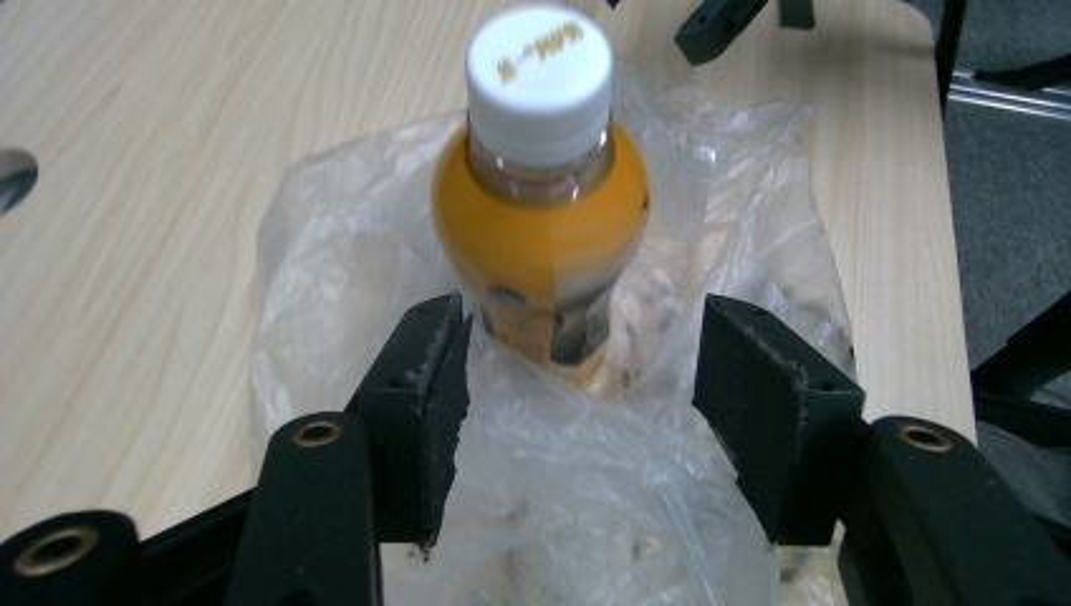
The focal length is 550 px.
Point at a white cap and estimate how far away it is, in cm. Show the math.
Location: (541, 56)
Endpoints: (468, 85), (610, 85)
Size in pixels = 610 − 468 = 142 px
Real size ≈ 2.8 cm
Depth = focal length × real size / size in pixels = 550 × 2.8 / 142 = 10.8 cm
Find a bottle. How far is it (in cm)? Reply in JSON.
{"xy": [541, 175], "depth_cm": 12.0}
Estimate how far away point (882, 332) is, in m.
0.260
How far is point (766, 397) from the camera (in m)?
0.079
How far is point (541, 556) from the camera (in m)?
0.207
